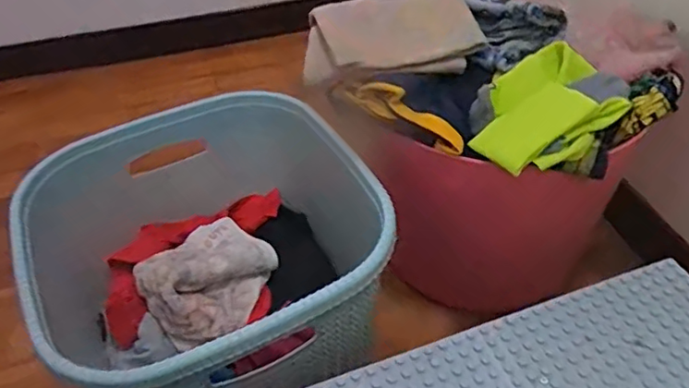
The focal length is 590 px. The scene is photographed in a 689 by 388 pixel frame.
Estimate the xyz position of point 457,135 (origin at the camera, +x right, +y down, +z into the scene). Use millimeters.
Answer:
(149, -77, 781)

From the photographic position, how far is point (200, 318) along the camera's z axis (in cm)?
77.4

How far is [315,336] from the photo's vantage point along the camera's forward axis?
660 mm

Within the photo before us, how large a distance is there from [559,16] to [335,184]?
16.44 inches

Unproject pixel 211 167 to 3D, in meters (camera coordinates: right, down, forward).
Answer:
(-0.206, -0.041, 0.918)

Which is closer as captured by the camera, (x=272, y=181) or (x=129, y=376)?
(x=129, y=376)

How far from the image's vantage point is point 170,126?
2.784 feet

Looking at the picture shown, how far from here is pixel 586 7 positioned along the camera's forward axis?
109.4 cm

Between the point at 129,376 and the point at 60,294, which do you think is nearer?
the point at 129,376

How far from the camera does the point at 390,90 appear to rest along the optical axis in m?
0.753

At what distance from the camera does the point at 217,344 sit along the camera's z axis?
1.850 ft

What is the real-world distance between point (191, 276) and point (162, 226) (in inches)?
6.48

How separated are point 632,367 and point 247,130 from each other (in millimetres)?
593

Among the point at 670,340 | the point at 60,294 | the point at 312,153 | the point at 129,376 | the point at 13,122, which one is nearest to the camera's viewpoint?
the point at 129,376

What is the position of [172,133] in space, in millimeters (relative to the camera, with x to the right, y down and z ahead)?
(-248, -87, 857)

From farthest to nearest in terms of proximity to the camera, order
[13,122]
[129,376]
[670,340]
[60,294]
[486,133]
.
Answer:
1. [13,122]
2. [60,294]
3. [486,133]
4. [670,340]
5. [129,376]

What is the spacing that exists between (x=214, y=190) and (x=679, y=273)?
0.647 metres

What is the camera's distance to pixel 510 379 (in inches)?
22.95

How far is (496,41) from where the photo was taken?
32.06 inches

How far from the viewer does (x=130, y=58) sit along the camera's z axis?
64.75 inches

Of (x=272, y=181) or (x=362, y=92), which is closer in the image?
(x=362, y=92)

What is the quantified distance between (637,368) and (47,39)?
1524mm

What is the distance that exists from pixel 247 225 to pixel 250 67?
94.1 centimetres
